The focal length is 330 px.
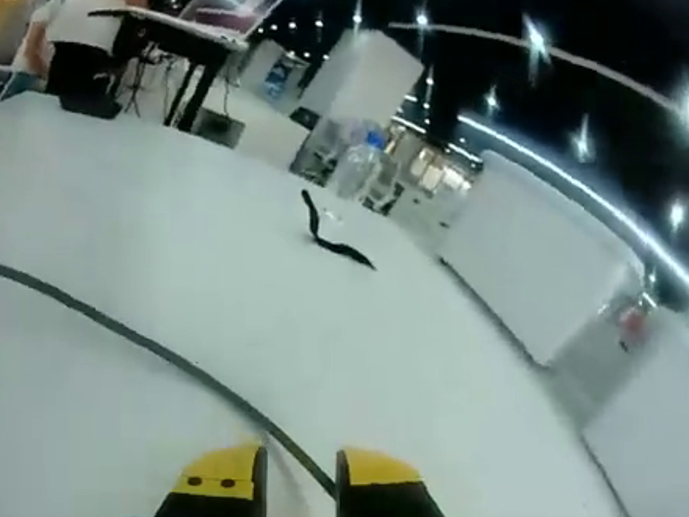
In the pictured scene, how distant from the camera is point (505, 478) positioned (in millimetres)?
195

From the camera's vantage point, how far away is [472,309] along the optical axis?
0.557 meters

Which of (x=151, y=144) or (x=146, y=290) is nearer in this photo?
(x=146, y=290)

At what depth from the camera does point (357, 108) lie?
4507mm

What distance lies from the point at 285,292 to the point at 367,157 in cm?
29.6

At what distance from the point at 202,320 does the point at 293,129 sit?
6.579 ft

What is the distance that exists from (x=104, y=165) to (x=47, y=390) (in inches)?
9.28

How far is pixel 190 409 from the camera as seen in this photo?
0.375 feet

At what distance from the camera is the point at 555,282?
1.683 feet

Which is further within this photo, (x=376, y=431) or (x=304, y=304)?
(x=304, y=304)

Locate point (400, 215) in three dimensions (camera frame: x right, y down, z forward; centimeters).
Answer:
(52.9, -41.1, 310.6)

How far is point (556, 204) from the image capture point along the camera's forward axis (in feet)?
1.705

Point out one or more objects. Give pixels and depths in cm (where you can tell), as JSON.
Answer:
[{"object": "table", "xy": [108, 445], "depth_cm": 7.8}, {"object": "cable", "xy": [61, 298]}, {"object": "black Velcro strap", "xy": [332, 248], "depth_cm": 37.6}]

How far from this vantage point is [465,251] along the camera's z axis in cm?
68.1

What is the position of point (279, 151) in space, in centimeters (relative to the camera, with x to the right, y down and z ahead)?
(-39.8, -68.8, 200.6)

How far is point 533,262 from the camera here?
1.817 feet

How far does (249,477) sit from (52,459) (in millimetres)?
69

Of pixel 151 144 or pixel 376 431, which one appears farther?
pixel 151 144
